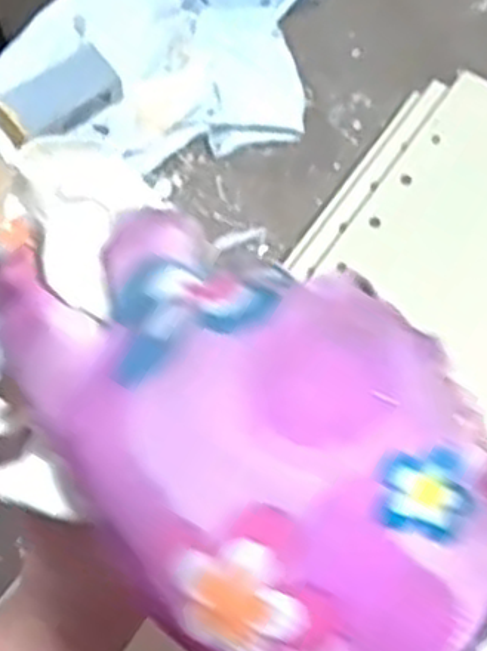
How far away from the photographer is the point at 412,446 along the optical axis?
18.9 centimetres

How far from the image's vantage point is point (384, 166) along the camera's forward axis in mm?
529

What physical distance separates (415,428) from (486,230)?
1.129 feet

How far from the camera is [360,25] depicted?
65.4 cm

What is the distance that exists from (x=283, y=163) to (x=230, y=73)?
0.069 metres

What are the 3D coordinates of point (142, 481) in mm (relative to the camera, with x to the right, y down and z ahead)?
(-20, 31, 192)

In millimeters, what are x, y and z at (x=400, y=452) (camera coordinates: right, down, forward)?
(30, 24, 187)

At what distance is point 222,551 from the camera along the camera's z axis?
0.610ft

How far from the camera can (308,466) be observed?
0.607 ft

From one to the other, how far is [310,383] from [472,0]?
54.4 cm

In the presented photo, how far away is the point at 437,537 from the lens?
0.599 ft

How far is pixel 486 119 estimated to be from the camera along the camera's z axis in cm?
53.4

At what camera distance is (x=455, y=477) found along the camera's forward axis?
0.190m

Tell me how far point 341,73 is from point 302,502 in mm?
493

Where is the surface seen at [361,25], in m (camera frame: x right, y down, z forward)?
(0.077, -0.194, 0.655)

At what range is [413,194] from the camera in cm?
51.6

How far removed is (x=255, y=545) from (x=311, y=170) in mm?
437
